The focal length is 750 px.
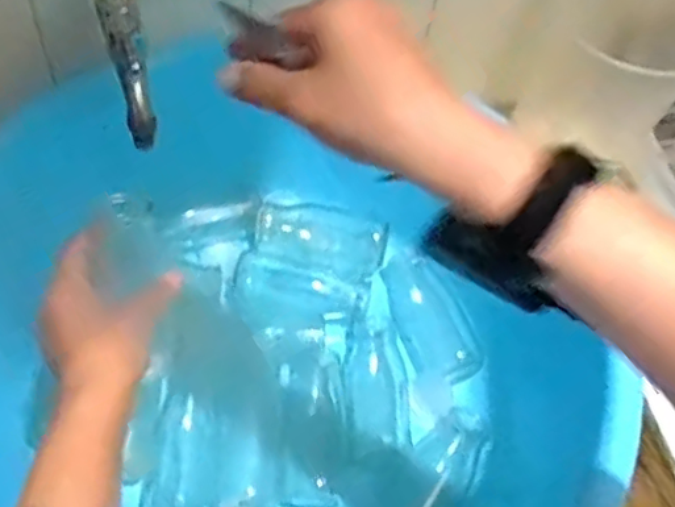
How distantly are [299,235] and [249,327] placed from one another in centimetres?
12.2

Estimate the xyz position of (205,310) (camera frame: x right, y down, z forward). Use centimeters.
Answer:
(-13.5, 5.8, 75.5)

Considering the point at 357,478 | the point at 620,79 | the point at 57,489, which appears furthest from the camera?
the point at 620,79

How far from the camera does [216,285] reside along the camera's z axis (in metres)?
0.771

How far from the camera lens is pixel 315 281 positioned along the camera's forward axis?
2.600ft

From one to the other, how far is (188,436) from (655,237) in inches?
19.80

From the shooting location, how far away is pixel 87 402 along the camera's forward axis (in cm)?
41.3

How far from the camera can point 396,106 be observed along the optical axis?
0.328 m

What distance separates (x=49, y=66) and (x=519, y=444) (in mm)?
584

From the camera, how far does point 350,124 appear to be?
33.7cm

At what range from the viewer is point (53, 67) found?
712 mm

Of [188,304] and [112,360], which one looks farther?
[188,304]

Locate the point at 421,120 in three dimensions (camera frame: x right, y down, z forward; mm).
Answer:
(36, -58, 324)

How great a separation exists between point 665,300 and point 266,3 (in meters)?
0.516

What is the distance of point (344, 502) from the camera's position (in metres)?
0.694

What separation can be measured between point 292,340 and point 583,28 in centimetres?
46.7

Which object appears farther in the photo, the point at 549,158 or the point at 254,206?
the point at 254,206

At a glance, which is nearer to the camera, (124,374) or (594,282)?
(594,282)

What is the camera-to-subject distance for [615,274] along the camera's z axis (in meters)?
0.315

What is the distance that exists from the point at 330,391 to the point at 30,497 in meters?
0.391

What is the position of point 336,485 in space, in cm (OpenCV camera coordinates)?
(-0.2, 21.4, 69.9)

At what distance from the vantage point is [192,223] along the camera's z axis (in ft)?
2.660

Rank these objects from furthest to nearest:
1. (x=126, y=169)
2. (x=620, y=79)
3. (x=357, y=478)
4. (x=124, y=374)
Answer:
(x=620, y=79) → (x=126, y=169) → (x=357, y=478) → (x=124, y=374)
